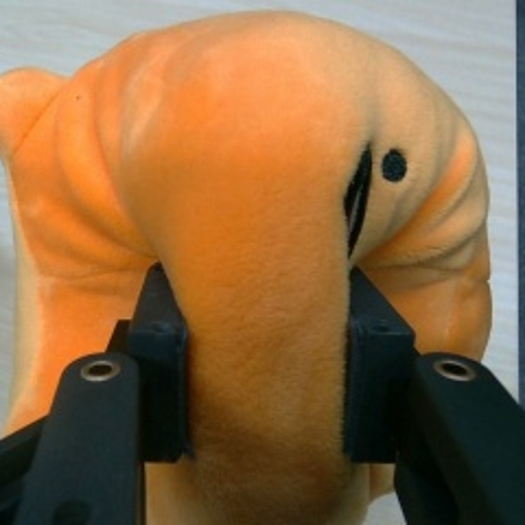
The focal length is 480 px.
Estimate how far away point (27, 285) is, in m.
0.115
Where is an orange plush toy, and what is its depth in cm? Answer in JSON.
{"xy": [202, 158], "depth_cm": 7.2}
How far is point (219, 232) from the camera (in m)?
0.073
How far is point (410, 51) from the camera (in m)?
0.312
